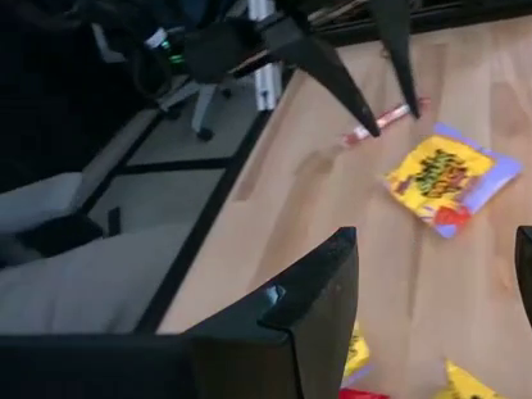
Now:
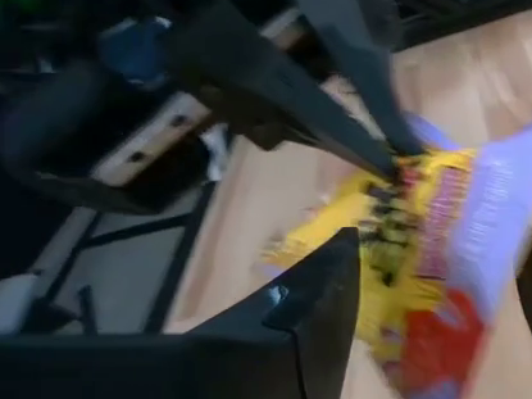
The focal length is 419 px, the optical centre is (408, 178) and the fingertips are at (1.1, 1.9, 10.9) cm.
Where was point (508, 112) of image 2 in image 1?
[509, 88]
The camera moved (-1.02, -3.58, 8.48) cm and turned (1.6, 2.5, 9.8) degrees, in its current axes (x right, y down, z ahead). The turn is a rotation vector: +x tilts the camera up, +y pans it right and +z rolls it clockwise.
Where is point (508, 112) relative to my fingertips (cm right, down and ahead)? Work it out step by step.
Match in image 1: (509, 88)
Lens distortion: small
Corrected for the turn = (509, 88) rotated by (-1.6, -2.5, -9.8) degrees = (474, 87)
Disparity in x = 474 − 508 = -34 px
Pixels from centre = 474 − 408 = 66 px
Depth = (focal length × move right − pixels from centre × move ahead) / disparity = (419 × (-1.02) − 66 × 8.48) / (-34) = (-427.38 − 559.68) / (-34) = -987.06 / (-34) = 29.0 cm
Right of the camera = (x − centre x) × depth / focal length = (508 − 408) × 29.0 / 419 = 6.9 cm
Down from the camera = (y − centre y) × depth / focal length = (112 − 178) × 29.0 / 419 = -4.6 cm
From the fingertips = (right, down, depth) − fingertips = (6.9, -4.6, 29.0) − (1.1, 1.9, 10.9) = (5.8, -6.5, 18.1) cm
Between the fingers? no
